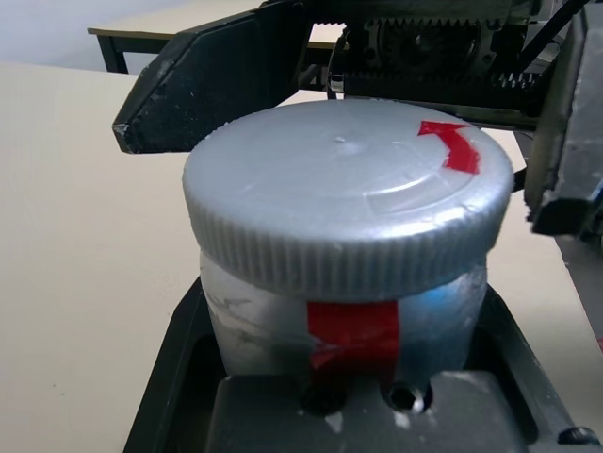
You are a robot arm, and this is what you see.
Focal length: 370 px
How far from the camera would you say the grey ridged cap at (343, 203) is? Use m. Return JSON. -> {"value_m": 0.058}
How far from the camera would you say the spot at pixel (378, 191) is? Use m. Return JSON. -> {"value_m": 0.061}
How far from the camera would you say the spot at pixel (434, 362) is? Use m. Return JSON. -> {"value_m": 0.070}
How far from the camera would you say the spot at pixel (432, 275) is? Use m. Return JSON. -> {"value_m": 0.058}
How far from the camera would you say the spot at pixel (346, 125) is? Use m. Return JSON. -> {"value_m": 0.081}
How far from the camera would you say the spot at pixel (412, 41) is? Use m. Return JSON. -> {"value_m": 0.121}
